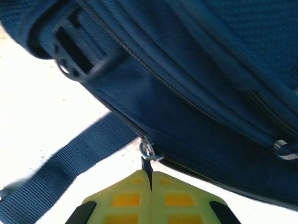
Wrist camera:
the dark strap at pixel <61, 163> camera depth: 13 cm.
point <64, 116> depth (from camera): 13 cm.
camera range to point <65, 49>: 9 cm.
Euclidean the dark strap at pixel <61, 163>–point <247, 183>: 12 cm.
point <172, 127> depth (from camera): 10 cm.
